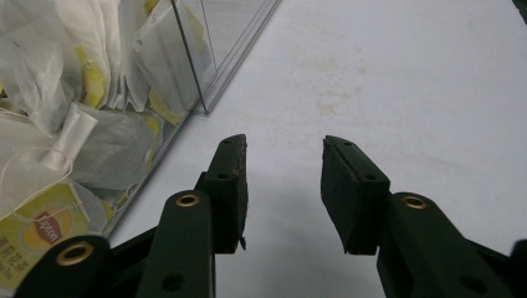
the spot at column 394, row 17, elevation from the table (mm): 0
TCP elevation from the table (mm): 32
